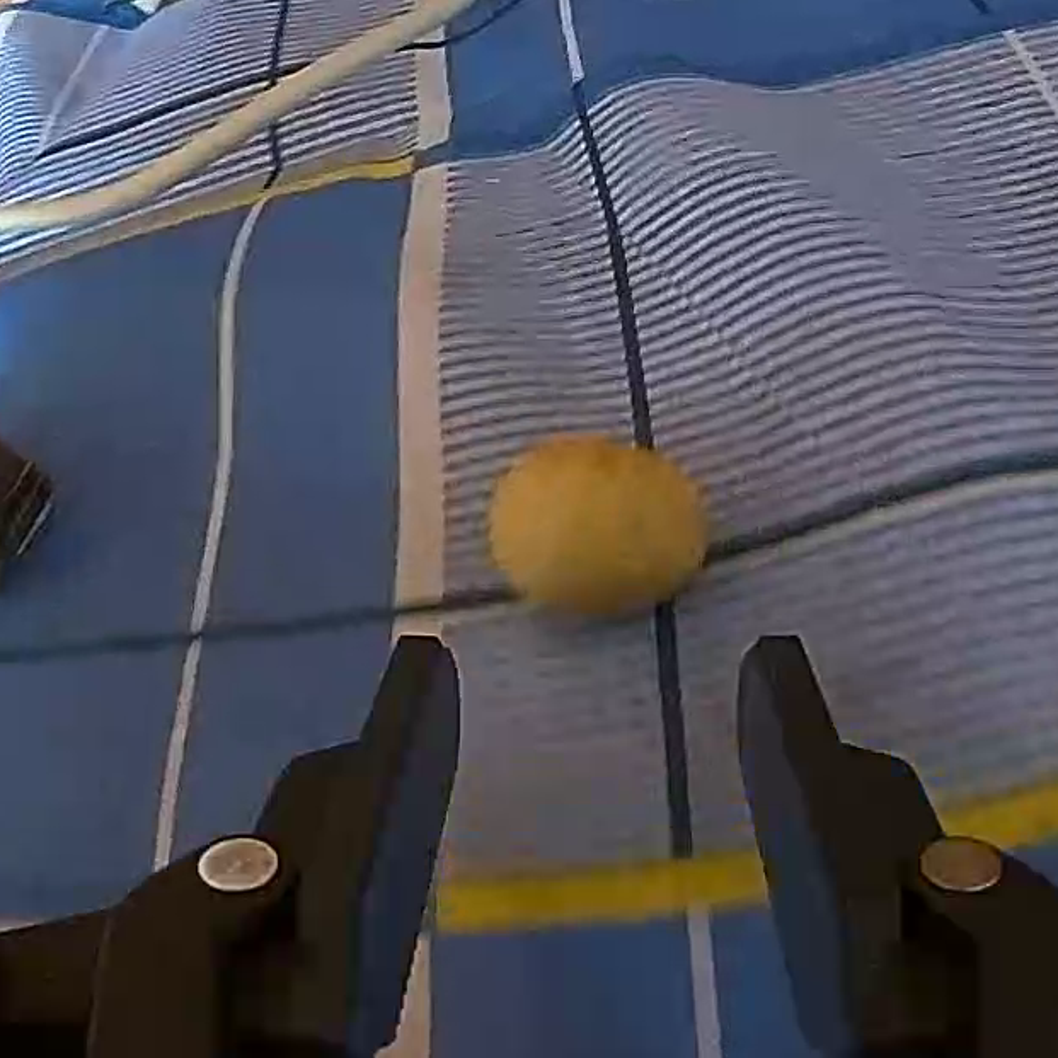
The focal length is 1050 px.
* **the pale yellow round fruit at (595, 530) real width (inches):** 1.1
* **camera range to the pale yellow round fruit at (595, 530) (inches):** 5.3
